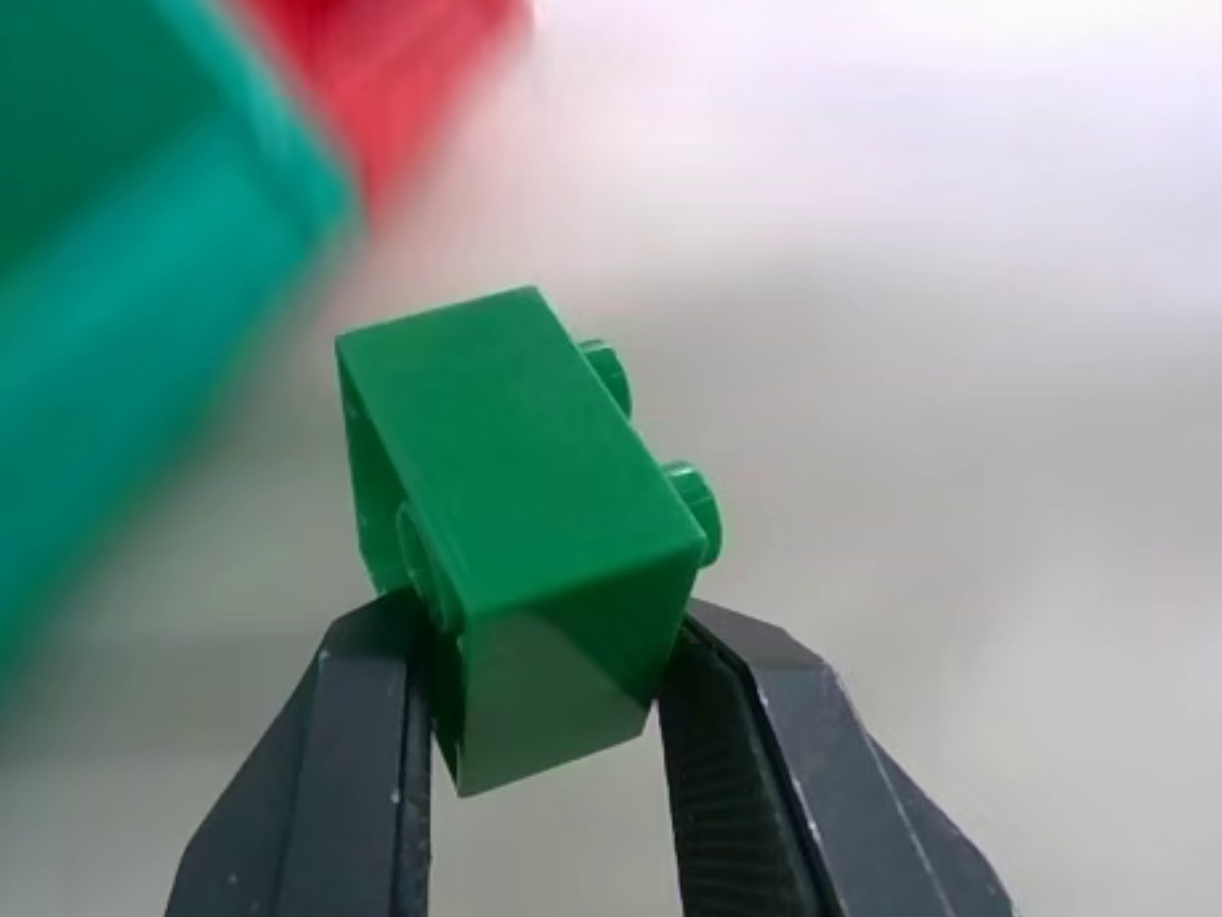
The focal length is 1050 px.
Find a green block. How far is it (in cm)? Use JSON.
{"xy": [522, 527], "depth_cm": 8.1}
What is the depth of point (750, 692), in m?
0.08
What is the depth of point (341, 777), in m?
0.07
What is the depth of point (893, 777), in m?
0.07
